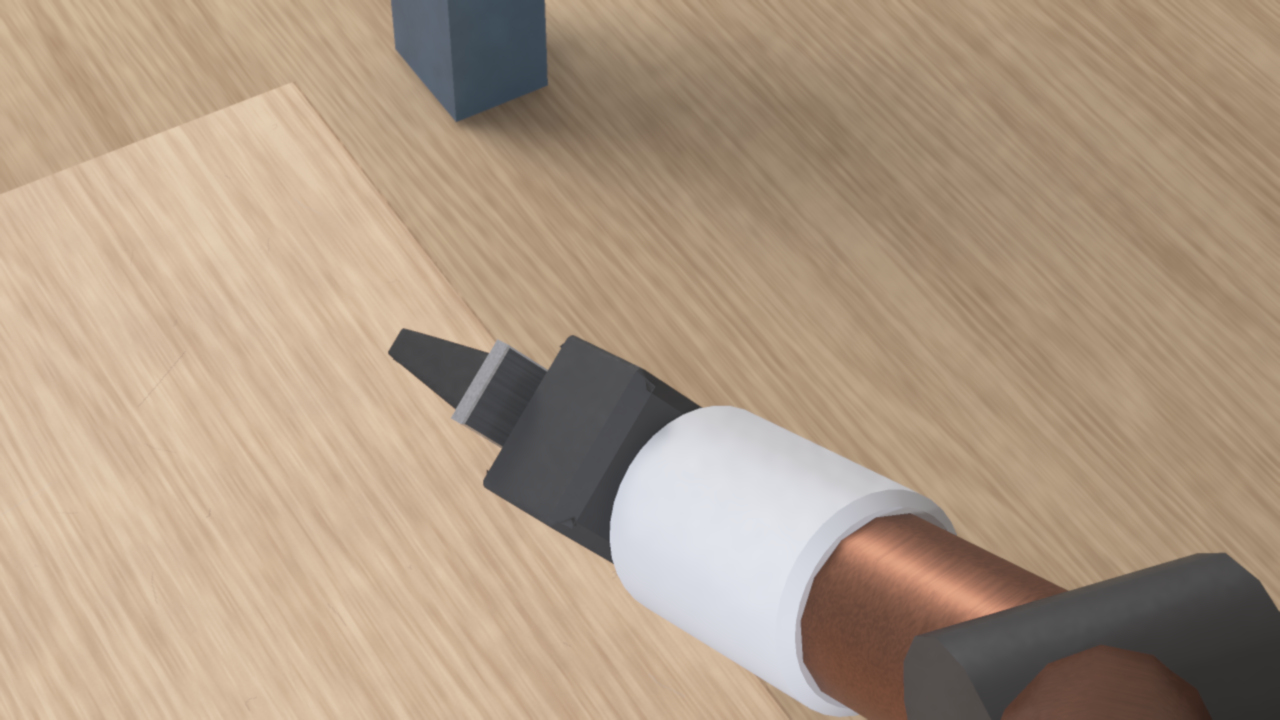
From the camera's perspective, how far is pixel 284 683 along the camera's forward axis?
87.4 cm

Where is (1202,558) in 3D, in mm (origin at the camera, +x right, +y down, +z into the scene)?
(111, 39, 491)

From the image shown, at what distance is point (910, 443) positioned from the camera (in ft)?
6.39

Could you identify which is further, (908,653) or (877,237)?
(877,237)

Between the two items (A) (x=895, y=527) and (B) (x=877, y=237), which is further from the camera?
(B) (x=877, y=237)

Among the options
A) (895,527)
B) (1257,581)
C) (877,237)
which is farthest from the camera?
(877,237)

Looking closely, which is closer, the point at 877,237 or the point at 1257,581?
the point at 1257,581

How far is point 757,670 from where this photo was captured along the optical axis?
0.55 m

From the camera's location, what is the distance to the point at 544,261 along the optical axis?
6.828 ft

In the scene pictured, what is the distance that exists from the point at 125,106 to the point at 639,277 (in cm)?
50.1

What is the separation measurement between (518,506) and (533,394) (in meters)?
0.03

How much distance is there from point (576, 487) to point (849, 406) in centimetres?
140.6

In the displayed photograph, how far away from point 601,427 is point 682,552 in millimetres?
40

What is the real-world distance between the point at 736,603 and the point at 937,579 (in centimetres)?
5.2

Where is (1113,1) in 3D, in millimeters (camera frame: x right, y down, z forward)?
(438, -332, 2309)

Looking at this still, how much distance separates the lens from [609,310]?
2043 millimetres

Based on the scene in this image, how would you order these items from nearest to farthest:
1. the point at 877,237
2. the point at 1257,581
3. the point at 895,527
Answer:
the point at 1257,581, the point at 895,527, the point at 877,237

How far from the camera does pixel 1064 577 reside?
186.0 cm

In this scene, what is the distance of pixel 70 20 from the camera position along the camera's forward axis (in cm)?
228.8

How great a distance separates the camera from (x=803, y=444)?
1.858 feet

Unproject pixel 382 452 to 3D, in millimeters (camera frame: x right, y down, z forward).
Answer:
(-97, 35, 945)

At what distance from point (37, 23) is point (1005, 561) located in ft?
6.26

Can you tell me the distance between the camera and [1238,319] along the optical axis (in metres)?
2.04
